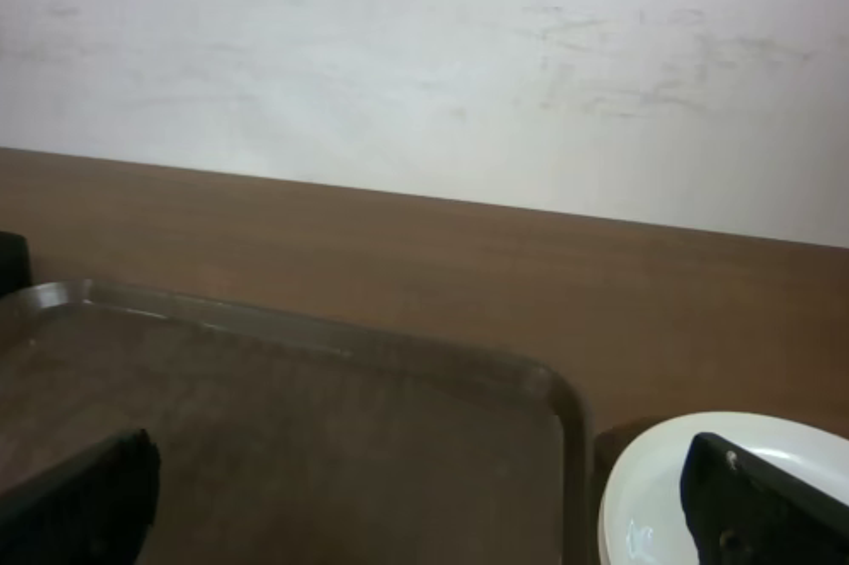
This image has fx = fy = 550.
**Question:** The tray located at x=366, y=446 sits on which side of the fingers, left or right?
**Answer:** Should be left.

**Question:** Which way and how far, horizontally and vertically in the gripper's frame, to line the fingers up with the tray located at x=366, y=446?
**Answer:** Go 29 millimetres to the left and 153 millimetres down.

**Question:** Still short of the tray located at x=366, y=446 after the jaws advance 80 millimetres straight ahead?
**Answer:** Yes

